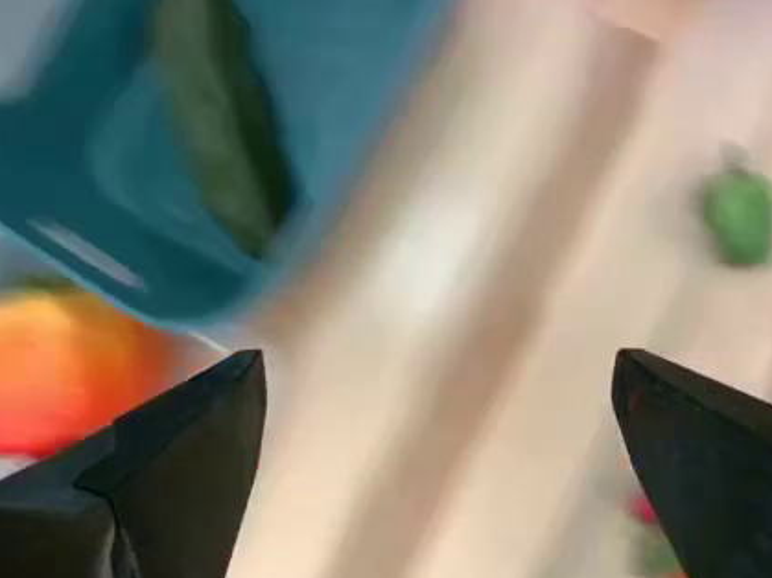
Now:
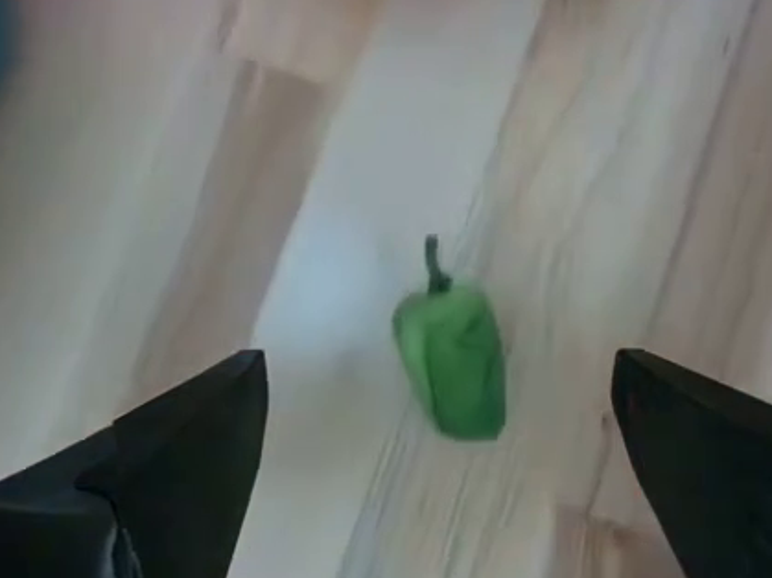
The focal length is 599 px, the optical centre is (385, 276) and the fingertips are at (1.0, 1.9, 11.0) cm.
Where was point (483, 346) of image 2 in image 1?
[763, 207]
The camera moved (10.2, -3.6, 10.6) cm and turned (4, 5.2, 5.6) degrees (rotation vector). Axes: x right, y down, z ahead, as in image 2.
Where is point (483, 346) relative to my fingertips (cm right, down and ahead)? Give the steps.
Match in image 1: (763, 207)
Lens distortion: small
Corrected for the turn = (763, 207) rotated by (-4, -5.2, -5.6) degrees = (683, 220)
Disparity in x = 683 - 483 = 200 px
Pixels from centre = 683 - 385 = 298 px
Depth = (focal length * move right - pixels from centre * move ahead) / disparity = (599 * 10.2 - 298 * 10.6) / 200 = (6109.8 - 3158.8) / 200 = 2951 / 200 = 14.8 cm
Right of the camera = (x - centre x) * depth / focal length = (483 - 385) * 14.8 / 599 = 2.4 cm
Down from the camera = (y - centre y) * depth / focal length = (346 - 276) * 14.8 / 599 = 1.7 cm
Offset = (right, down, depth) - fingertips = (2.4, 1.7, 14.8) - (1.0, 1.9, 11.0) = (1.4, -0.2, 3.8) cm
Would closing now pinch that exact spot? no
